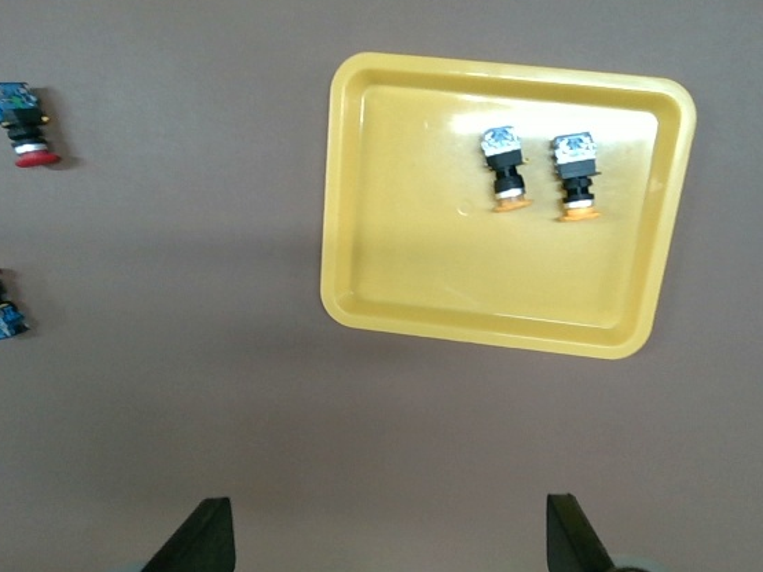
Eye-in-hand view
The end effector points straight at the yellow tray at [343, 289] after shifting 0.071 metres to the left and 0.037 metres up.
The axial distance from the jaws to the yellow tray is 0.401 metres.
